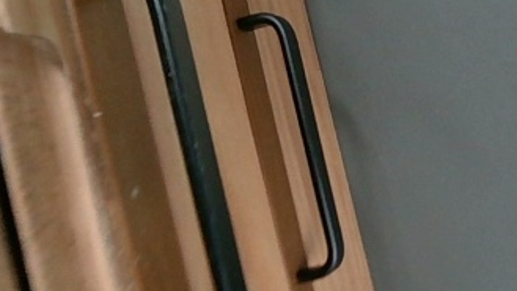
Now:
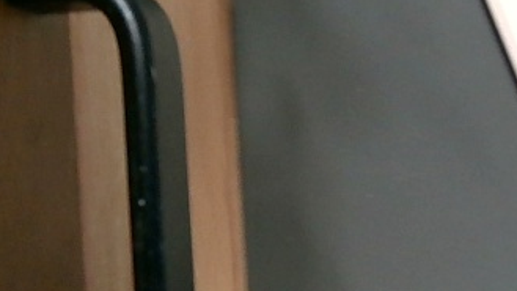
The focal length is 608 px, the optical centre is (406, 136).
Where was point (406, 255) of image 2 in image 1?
[475, 153]
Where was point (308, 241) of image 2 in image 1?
[395, 156]
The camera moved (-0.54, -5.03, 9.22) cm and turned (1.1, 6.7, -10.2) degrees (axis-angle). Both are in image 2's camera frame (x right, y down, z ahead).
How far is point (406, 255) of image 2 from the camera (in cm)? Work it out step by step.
Match in image 1: (475, 153)
Lens distortion: small
Corrected for the turn = (475, 153) rotated by (-1.1, -6.7, 10.2) degrees = (399, 170)
Shift in y = 170 − 255 = -85 px
Pixels from centre = 170 − 136 = 34 px
Depth = (focal length × move down − pixels from centre × move ahead) / shift = (608 × (-5.03) − 34 × 9.22) / (-85) = (-3058.24 − 313.48) / (-85) = -3371.72 / (-85) = 39.7 cm
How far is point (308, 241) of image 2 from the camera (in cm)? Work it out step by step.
Match in image 1: (395, 156)
Lens distortion: small
Corrected for the turn = (395, 156) rotated by (-1.1, -6.7, 10.2) degrees = (319, 159)
Shift in y = 159 − 241 = -82 px
Pixels from centre = 159 − 136 = 23 px
Depth = (focal length × move down − pixels from centre × move ahead) / shift = (608 × (-5.03) − 23 × 9.22) / (-82) = (-3058.24 − 212.06) / (-82) = -3270.3 / (-82) = 39.9 cm
